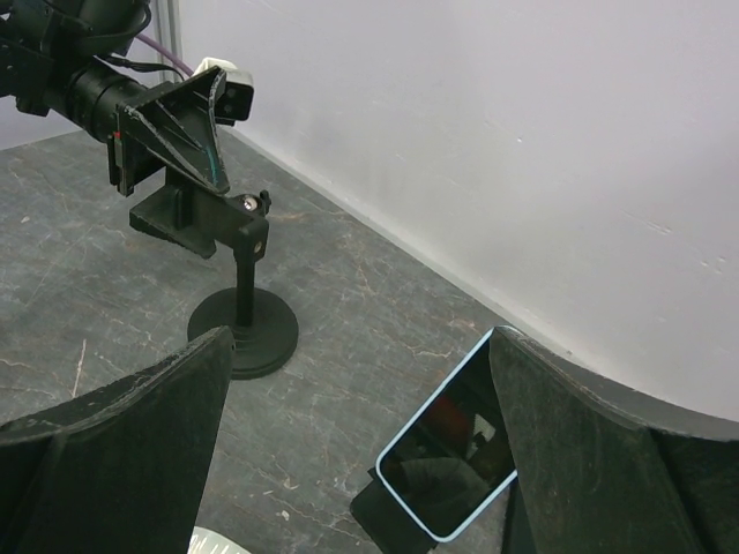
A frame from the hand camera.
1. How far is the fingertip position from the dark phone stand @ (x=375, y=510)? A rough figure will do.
approx. 29 centimeters
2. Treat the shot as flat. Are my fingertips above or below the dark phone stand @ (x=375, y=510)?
above
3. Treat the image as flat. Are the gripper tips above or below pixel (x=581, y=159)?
below
